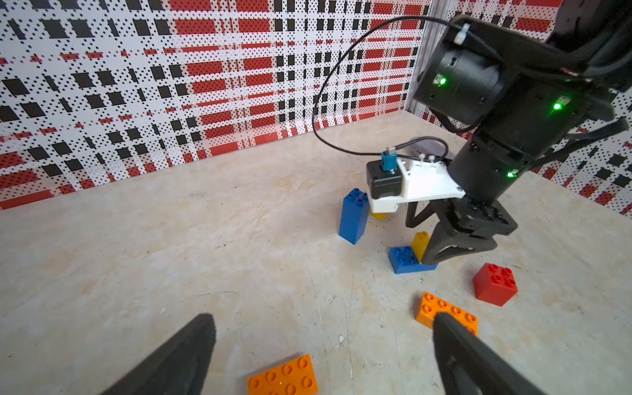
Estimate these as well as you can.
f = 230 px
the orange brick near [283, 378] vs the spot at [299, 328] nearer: orange brick near [283, 378]
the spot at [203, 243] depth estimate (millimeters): 360
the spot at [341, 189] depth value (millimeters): 468
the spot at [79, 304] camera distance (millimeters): 288
